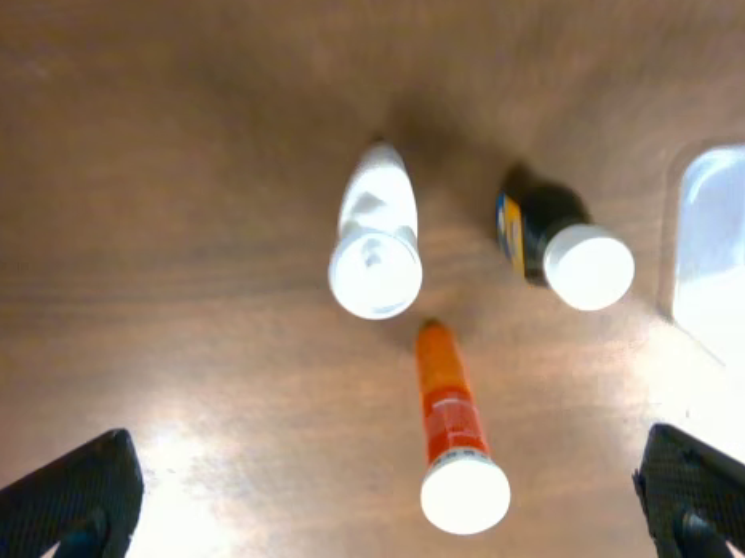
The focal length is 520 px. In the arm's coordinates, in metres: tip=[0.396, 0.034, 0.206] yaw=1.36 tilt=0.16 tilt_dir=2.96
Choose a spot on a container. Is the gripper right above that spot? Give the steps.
Container: at (466, 486)
Going straight down, the gripper lands at: (392, 309)
Gap right in the image: about 0.030 m
Gap up in the image: about -0.076 m
Image right, in the arm's axes = (cos(yaw), sin(yaw)) = (cos(1.36), sin(1.36)) = (0.209, 0.978)
Image up, in the arm's axes = (-sin(yaw), cos(yaw)) = (-0.978, 0.209)
Move = gap right * image right + gap up * image up = 0.030 * (0.209, 0.978) + (-0.076) * (-0.978, 0.209) = (0.081, 0.013) m
Target = tip + move = (0.396, 0.034) + (0.081, 0.013) = (0.477, 0.047) m
Length of the move = sqrt(0.081^2 + 0.013^2) = 0.082 m
Lined up (within 0.02 m)? 0.082 >= 0.02, so no
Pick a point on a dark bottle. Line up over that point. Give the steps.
Dark bottle: at (569, 256)
Going straight down, the gripper lands at: (392, 309)
Gap right in the image: about 0.067 m
Gap up in the image: about 0.009 m
Image right, in the arm's axes = (cos(yaw), sin(yaw)) = (cos(1.36), sin(1.36)) = (0.209, 0.978)
Image up, in the arm's axes = (-sin(yaw), cos(yaw)) = (-0.978, 0.209)
Move = gap right * image right + gap up * image up = 0.067 * (0.209, 0.978) + 0.009 * (-0.978, 0.209) = (0.005, 0.067) m
Target = tip + move = (0.396, 0.034) + (0.005, 0.067) = (0.401, 0.101) m
Length of the move = sqrt(0.005^2 + 0.067^2) = 0.067 m
Lined up before moving (within 0.02 m)? 0.067 >= 0.02, so no
